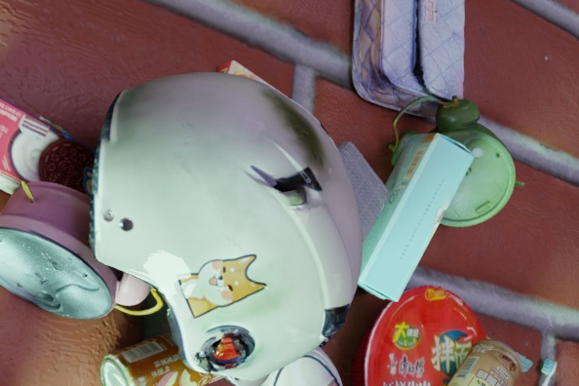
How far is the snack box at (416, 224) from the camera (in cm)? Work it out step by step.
Endpoints: (446, 135), (365, 291)
True size ≈ 18.3 cm
Size in pixels = sqrt((446 - 365)^2 + (291 - 135)^2) = 176 px
Focal length ≈ 890 px
Depth = focal length * true size / size in pixels = 890 * 18.3 / 176 = 92.5 cm
